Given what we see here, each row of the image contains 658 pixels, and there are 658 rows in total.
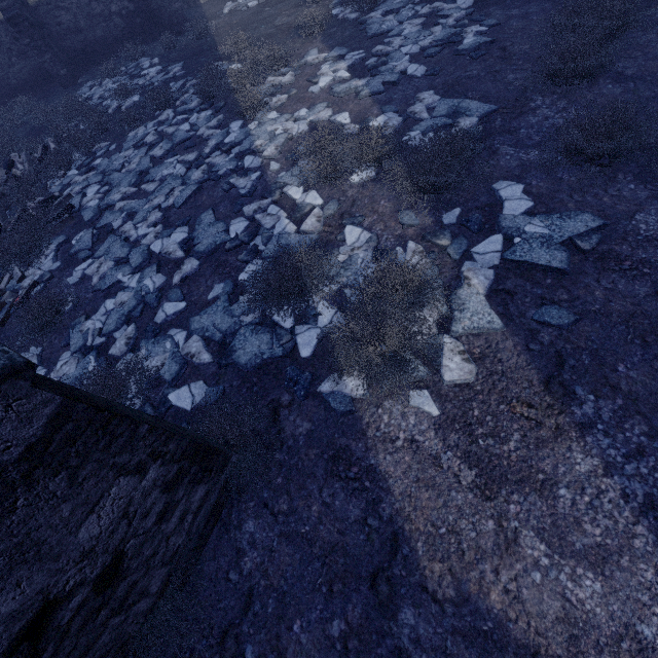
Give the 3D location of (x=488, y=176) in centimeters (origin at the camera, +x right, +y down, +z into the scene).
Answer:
(213, -204, 439)

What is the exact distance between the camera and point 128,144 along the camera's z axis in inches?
324

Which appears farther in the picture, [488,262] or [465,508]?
[488,262]

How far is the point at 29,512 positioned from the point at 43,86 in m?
20.0

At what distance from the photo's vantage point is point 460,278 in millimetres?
3680

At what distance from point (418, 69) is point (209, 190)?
459 centimetres

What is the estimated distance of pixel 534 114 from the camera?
4793mm

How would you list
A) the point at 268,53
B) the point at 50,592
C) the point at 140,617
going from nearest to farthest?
1. the point at 50,592
2. the point at 140,617
3. the point at 268,53

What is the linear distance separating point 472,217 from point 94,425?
4.23 metres

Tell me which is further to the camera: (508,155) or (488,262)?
(508,155)

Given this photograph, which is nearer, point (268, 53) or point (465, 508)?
point (465, 508)

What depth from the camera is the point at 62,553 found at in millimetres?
1794

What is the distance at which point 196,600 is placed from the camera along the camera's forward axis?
259 centimetres

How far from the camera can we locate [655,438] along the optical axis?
2.48m

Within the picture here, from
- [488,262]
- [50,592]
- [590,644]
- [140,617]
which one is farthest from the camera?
[488,262]

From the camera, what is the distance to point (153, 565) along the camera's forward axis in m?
2.42

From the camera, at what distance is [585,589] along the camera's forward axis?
7.12 ft

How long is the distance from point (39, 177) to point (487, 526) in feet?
36.7

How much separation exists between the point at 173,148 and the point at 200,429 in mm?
6908

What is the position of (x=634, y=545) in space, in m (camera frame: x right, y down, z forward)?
(2.06, 1.46, 2.21)

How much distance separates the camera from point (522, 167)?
4.31m

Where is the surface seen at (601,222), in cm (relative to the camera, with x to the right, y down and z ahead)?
(287, -112, 346)

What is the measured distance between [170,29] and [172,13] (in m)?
0.69
